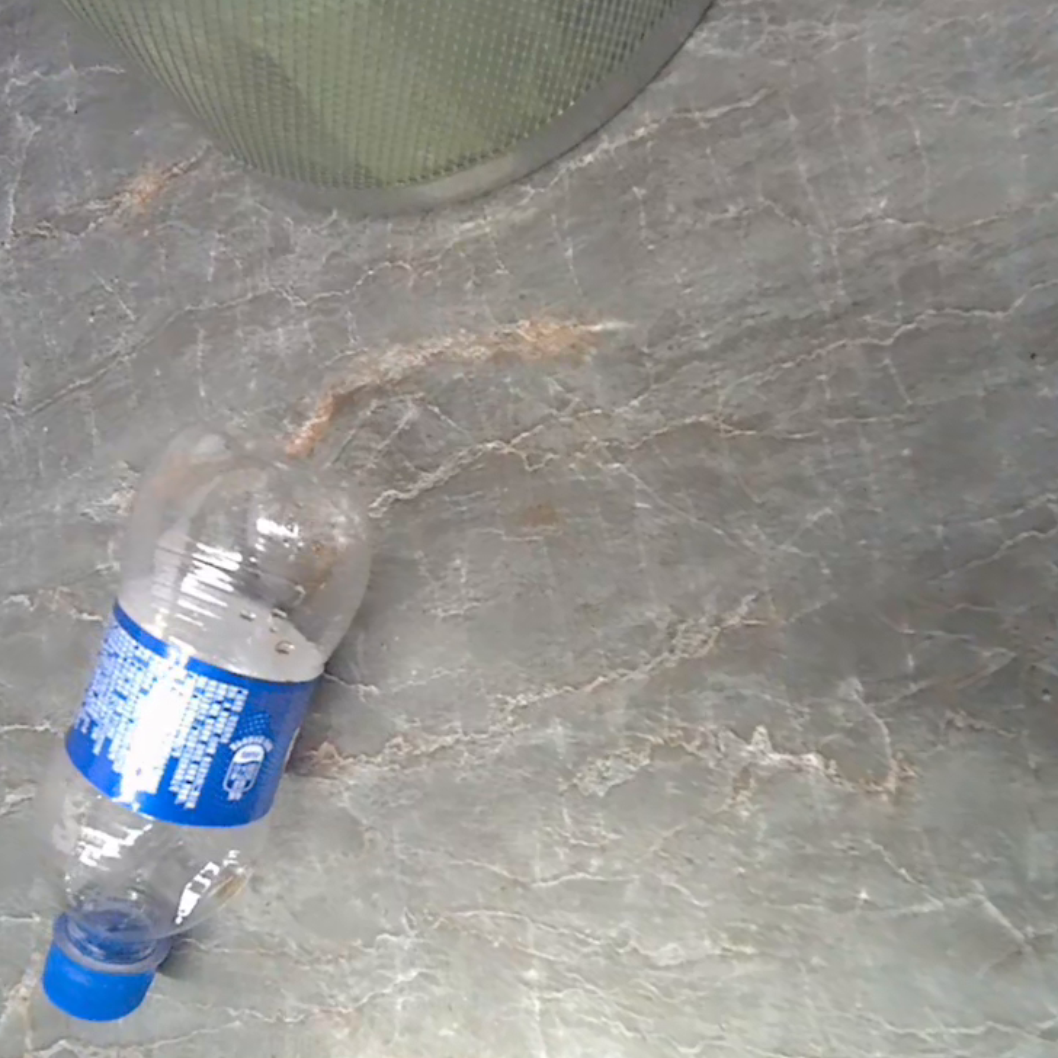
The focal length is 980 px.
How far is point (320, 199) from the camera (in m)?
0.306
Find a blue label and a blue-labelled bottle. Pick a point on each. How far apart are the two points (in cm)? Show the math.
Blue label: at (186, 730), depth ≈ 24.7 cm
Blue-labelled bottle: at (244, 536), depth ≈ 24.8 cm
Difference across the image ≈ 4.8 cm
Depth difference = 24.8 - 24.7 = 0.1 cm
Total distance = √(difference across the image² + depth difference²) = √(4.8² + 0.1²) = 4.8 cm
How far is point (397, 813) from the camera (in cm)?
28.1
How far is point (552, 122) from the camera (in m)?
0.274
